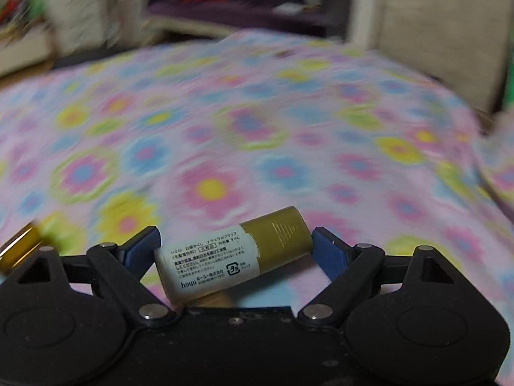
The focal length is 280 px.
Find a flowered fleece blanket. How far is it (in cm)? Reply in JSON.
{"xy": [194, 139], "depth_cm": 25.3}
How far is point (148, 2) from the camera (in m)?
1.84
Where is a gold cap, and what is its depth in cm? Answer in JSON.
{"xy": [281, 233], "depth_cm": 12.7}
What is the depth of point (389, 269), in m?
0.08
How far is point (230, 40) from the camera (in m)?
0.74
